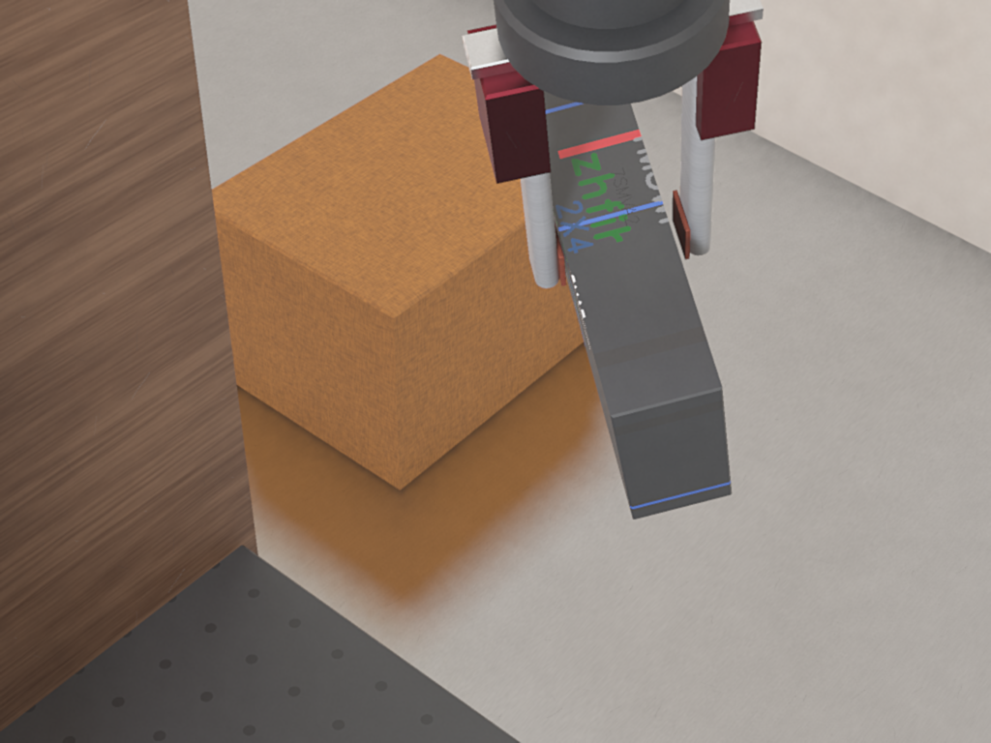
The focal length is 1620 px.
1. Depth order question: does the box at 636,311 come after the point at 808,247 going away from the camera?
nope
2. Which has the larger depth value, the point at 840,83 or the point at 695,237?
the point at 840,83
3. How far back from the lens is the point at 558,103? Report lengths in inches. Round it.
26 in
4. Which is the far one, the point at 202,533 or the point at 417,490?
the point at 417,490
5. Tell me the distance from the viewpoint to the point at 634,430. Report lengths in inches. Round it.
23 in
